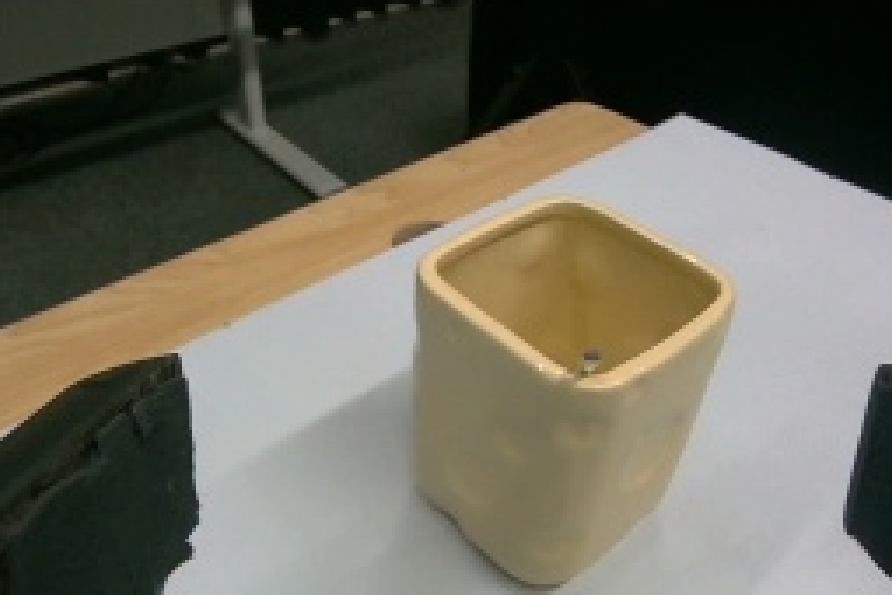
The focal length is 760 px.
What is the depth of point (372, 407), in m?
0.35
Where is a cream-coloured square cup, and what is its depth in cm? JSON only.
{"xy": [550, 425], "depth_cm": 21.9}
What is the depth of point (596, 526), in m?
0.26
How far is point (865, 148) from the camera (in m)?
1.00
